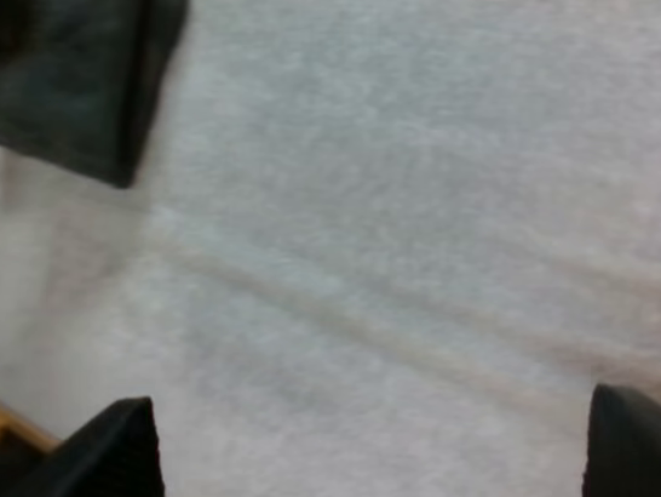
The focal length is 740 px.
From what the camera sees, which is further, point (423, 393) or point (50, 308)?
point (50, 308)

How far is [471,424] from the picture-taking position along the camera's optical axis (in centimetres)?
36.7

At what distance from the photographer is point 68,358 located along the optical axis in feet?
1.715

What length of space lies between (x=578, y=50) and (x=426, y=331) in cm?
15.9

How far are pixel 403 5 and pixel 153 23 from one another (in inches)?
7.00

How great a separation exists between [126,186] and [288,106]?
0.139 metres

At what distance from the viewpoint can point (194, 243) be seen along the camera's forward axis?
1.580ft

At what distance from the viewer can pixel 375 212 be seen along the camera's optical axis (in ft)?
1.363

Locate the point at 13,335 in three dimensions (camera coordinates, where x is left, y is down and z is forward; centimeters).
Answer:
(23.8, 6.5, 55.7)

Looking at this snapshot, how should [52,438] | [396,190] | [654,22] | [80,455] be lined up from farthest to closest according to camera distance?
[52,438] → [396,190] → [654,22] → [80,455]

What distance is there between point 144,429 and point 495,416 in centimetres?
28.5

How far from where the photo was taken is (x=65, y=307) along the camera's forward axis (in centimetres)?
53.3

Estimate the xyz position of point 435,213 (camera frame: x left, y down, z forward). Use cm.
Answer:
(-5.6, -1.8, 39.7)

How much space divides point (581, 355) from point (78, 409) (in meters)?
0.340

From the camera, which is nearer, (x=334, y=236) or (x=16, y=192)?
(x=334, y=236)

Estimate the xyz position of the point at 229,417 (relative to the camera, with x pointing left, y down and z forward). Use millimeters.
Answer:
(61, 102, 442)

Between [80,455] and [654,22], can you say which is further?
[654,22]

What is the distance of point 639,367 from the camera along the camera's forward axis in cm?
33.2

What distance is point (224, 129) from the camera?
48.6cm

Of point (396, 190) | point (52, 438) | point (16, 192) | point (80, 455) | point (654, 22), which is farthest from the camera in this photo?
point (16, 192)

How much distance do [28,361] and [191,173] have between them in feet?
0.631

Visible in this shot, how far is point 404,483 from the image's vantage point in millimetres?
379

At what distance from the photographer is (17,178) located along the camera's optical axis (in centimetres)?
58.8
